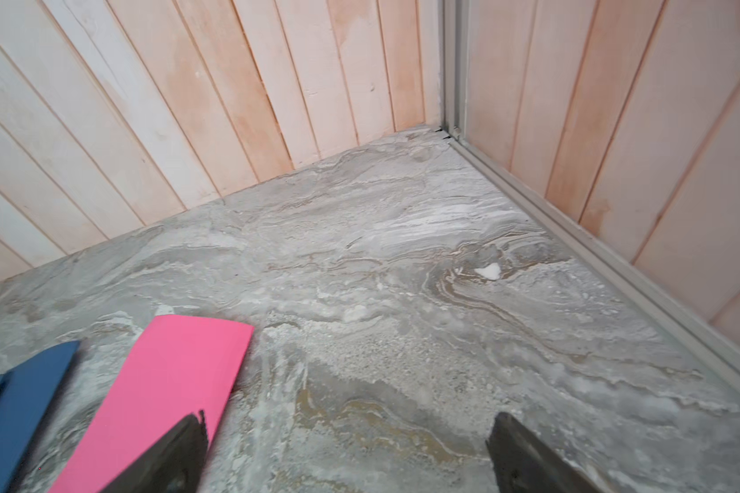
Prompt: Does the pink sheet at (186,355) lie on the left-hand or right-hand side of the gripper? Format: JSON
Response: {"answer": "left"}

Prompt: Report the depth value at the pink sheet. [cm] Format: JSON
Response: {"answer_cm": 29.4}

